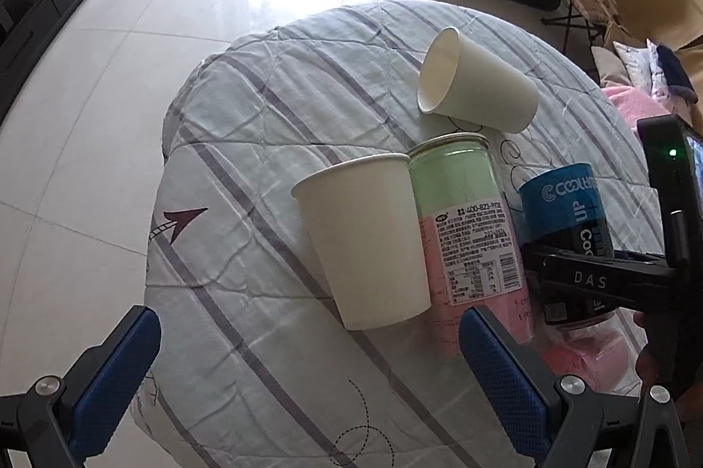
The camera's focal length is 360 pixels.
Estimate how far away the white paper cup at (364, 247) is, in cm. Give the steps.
True size ≈ 8.9 cm
Endpoints: (347, 162), (380, 327)
Apparent size = √((380 - 347)² + (327 - 162)²) = 168 px
Depth = focal length × true size / apparent size = 360 × 8.9 / 168 = 19.1 cm
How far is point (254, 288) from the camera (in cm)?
22.5
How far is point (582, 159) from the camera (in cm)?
28.8
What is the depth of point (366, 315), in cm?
18.5
